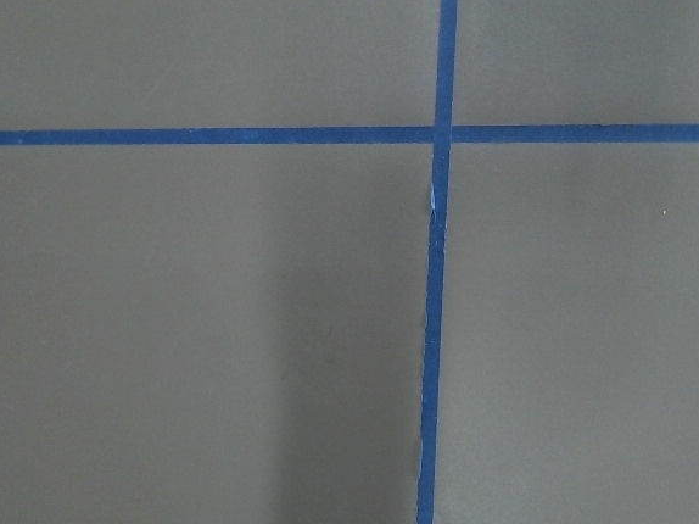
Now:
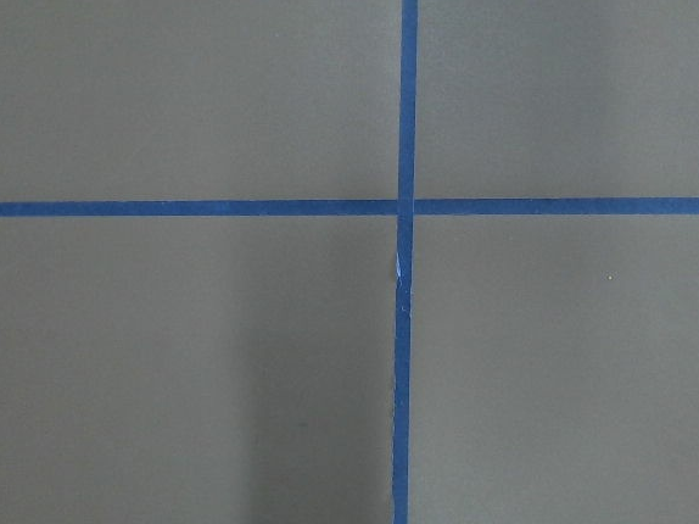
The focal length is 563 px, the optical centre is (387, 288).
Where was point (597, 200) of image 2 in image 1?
[654, 127]
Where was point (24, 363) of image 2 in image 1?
[56, 293]
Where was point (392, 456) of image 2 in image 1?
[422, 396]
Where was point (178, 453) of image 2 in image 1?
[206, 387]
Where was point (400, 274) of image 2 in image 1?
[434, 207]
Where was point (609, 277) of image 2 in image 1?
[663, 212]
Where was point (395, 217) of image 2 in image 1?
[431, 145]
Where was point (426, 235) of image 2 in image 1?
[464, 165]
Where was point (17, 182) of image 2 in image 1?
[45, 109]
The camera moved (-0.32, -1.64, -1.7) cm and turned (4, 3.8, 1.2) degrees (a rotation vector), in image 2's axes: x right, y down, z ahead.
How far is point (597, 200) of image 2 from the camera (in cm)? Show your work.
Match in image 1: (654, 127)
Lens distortion: small
With the camera's turn undone = (654, 127) rotated by (-4, -3.8, -1.2) degrees = (603, 168)
Shift in y = 168 - 200 = -32 px
Pixels from centre = 168 - 288 = -120 px
Depth = (focal length × move down - pixels from centre × move ahead) / shift = (563 × (-1.64) - (-120) × (-1.7)) / (-32) = (-923.32 - 204) / (-32) = -1127.32 / (-32) = 35.2 cm
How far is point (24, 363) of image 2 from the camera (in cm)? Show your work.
Match in image 1: (56, 293)
Lens distortion: small
With the camera's turn undone = (56, 293) rotated by (-4, -3.8, -1.2) degrees = (3, 341)
Shift in y = 341 - 363 = -22 px
Pixels from centre = 341 - 288 = 53 px
Depth = (focal length × move down - pixels from centre × move ahead) / shift = (563 × (-1.64) - 53 × (-1.7)) / (-22) = (-923.32 - (-90.1)) / (-22) = -833.22 / (-22) = 37.9 cm
